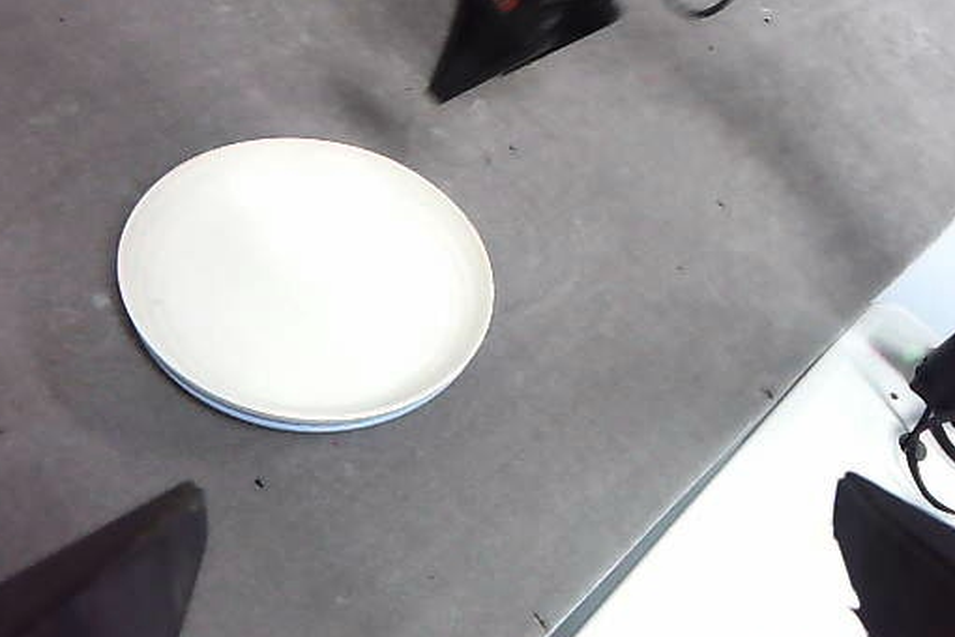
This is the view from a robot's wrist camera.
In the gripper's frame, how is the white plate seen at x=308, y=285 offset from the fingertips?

Left by 5.0 in, then down by 3.9 in, then forward by 14.4 in.

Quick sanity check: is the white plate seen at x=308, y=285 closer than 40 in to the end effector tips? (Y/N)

Y.

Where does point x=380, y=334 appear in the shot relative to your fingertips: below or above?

Above.

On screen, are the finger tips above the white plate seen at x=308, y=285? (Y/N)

N.

